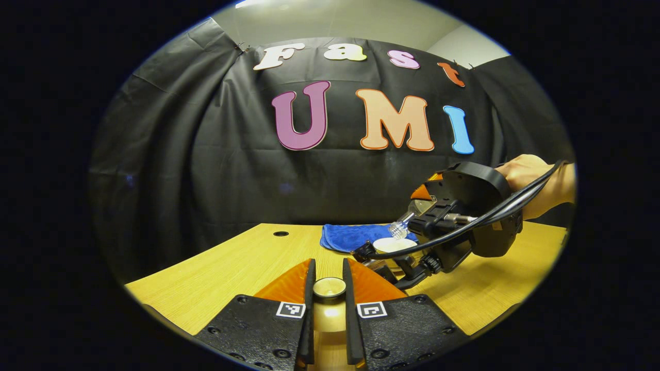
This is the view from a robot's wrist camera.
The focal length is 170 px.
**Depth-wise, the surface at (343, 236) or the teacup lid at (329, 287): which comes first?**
teacup lid at (329, 287)

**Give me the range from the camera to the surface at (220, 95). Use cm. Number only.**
53.9

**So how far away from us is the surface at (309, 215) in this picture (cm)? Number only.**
65.2

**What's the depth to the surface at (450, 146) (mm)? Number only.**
599

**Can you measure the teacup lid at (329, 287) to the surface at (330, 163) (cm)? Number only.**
56.4

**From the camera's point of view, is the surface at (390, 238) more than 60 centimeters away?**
no

